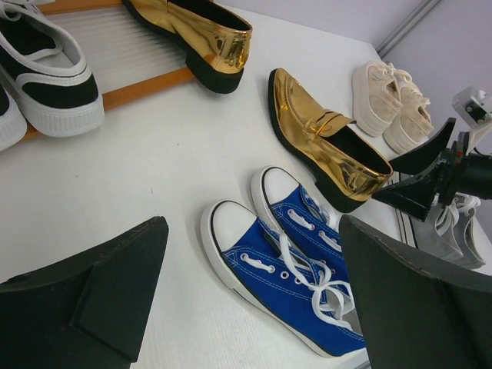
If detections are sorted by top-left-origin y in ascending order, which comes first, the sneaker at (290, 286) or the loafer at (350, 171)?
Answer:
the loafer
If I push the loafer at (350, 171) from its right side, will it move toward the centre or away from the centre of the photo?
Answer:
toward the centre
